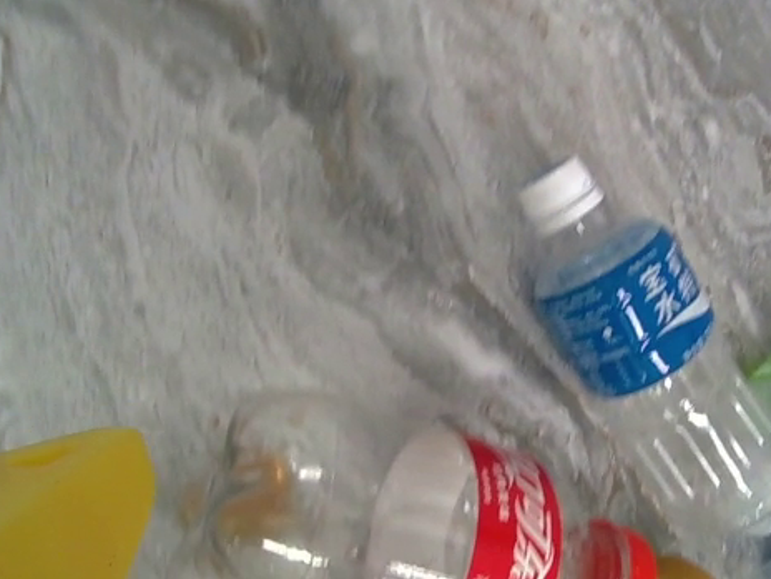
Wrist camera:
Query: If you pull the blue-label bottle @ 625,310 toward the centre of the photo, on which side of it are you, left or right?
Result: left
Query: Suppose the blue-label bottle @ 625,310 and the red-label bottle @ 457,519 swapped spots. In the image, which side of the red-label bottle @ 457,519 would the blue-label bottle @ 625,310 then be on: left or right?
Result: left
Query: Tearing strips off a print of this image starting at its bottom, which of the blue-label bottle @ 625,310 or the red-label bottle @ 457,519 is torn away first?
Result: the red-label bottle
